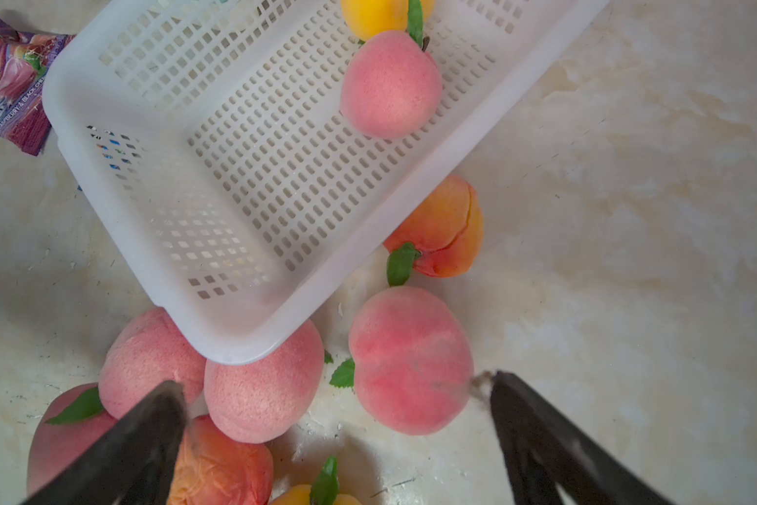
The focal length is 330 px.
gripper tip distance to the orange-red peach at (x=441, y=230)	5.5 in.
